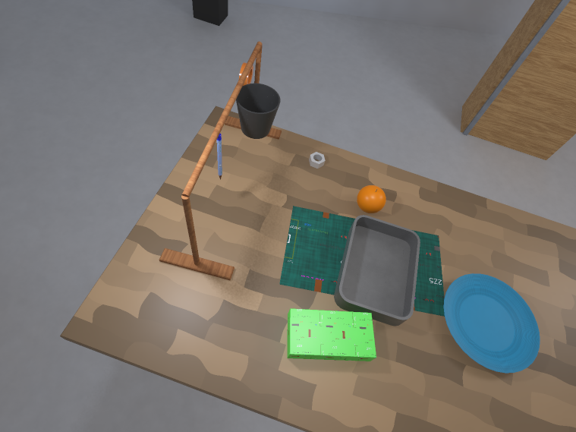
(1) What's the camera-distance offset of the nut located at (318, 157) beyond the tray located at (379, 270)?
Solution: 15.6cm behind.
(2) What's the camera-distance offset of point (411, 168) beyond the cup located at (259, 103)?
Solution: 153.4cm behind.
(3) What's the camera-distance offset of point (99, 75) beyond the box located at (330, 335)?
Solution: 167.0cm behind.
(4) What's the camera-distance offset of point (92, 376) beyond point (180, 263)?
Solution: 68.7cm behind.
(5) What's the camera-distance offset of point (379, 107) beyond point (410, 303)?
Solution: 182.5cm behind.
